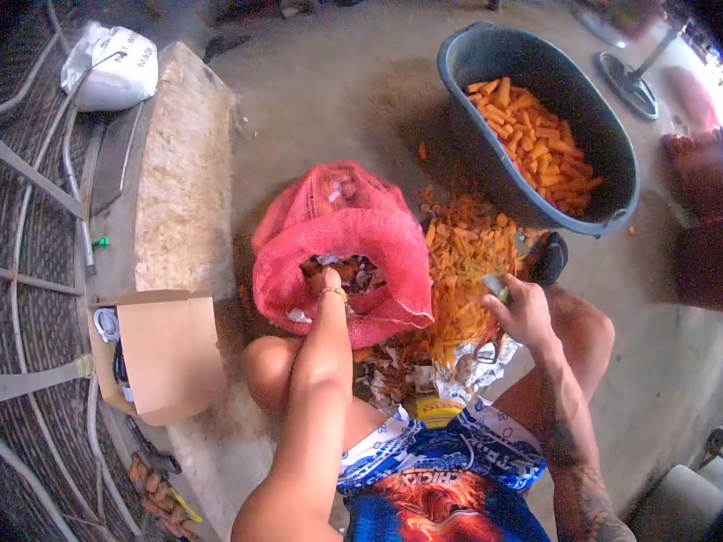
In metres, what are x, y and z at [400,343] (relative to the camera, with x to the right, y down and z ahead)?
(0.115, 0.212, 0.788)

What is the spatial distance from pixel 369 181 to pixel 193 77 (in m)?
0.969

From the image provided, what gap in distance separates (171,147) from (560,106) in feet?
4.396

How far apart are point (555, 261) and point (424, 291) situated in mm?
499

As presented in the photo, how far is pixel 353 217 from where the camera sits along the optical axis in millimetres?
605

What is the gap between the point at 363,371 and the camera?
2.760 feet

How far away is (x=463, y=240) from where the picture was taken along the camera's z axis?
756 millimetres

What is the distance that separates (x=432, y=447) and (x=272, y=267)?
54.1 centimetres

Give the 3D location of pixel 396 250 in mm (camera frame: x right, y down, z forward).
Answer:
(75, -43, 586)

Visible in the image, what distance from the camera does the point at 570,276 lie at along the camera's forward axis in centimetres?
82.1

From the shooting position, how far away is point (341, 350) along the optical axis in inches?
17.41

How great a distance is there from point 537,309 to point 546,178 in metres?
0.574

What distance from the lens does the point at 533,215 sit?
0.760m

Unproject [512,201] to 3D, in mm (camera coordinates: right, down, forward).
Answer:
(482, -228, 774)

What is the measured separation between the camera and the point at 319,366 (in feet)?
1.251

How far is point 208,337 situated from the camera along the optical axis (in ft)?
2.008

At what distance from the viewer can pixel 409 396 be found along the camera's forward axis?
78.9cm

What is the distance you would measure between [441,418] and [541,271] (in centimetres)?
54.4
